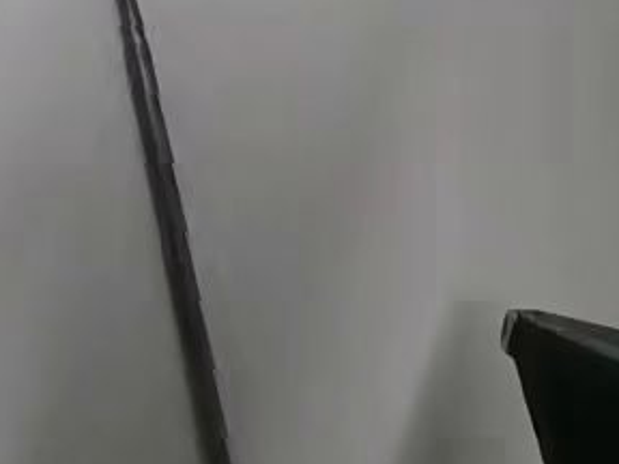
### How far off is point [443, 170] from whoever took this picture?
That's 12.5 centimetres.

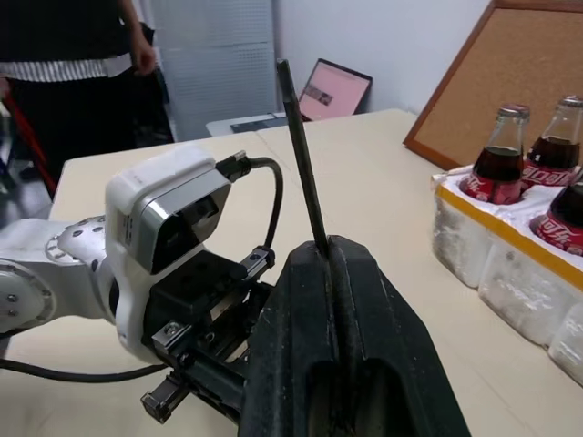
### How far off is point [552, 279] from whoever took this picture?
That's 28.8 centimetres.

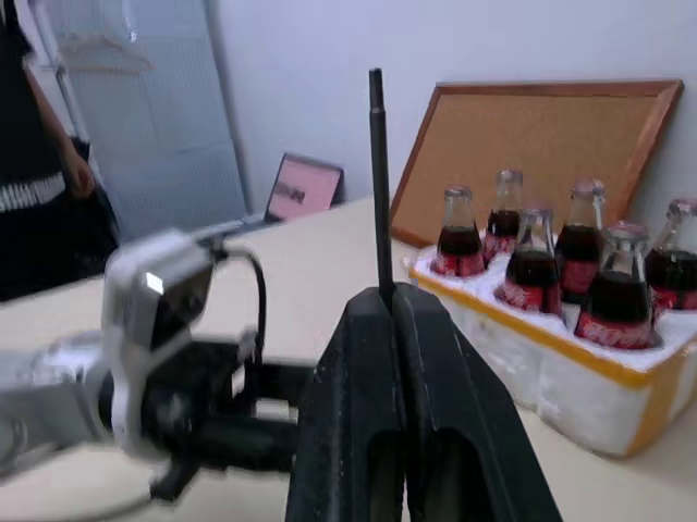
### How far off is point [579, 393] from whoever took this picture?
That's 33.1 centimetres.

